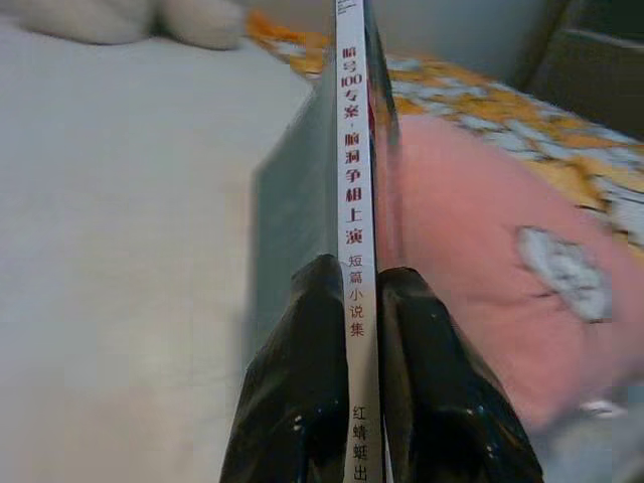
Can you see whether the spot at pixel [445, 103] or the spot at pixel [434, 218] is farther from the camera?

the spot at pixel [445, 103]

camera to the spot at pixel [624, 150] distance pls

about 1019 millimeters

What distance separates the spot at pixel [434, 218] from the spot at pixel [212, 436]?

about 243 millimeters

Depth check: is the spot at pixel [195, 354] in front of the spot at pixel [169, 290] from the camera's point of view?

yes

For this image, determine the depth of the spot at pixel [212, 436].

about 274 millimeters

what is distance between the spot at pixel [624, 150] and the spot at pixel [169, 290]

about 1133 millimeters

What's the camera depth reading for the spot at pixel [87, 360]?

about 299 millimeters

